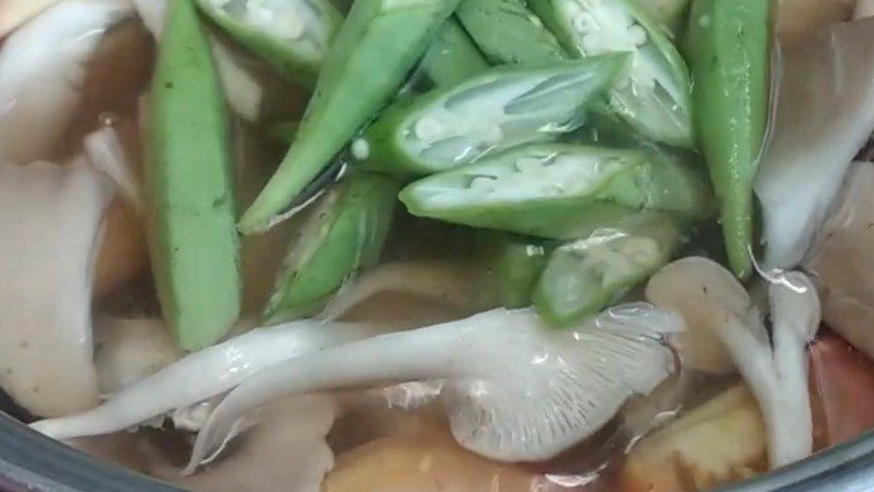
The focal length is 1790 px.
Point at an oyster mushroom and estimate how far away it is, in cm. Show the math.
Location: (485, 376)
Opposite edges: (218, 406), (673, 364)
Size in pixels = √((673 − 218)² + (406 − 364)²) = 457 px
True size ≈ 7.8 cm
Distance = focal length × true size ÷ size in pixels = 1790 × 7.8 ÷ 457 = 30.6 cm
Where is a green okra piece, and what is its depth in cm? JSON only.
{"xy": [406, 10], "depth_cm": 31.9}
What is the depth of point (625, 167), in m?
0.313
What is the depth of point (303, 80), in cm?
33.5
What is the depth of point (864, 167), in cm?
32.3
